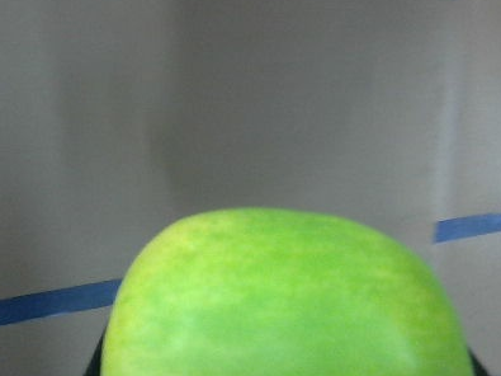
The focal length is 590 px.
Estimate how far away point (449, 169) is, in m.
0.266
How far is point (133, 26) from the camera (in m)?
0.211
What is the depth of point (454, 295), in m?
0.286
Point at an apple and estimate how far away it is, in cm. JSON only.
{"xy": [258, 316], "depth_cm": 13.8}
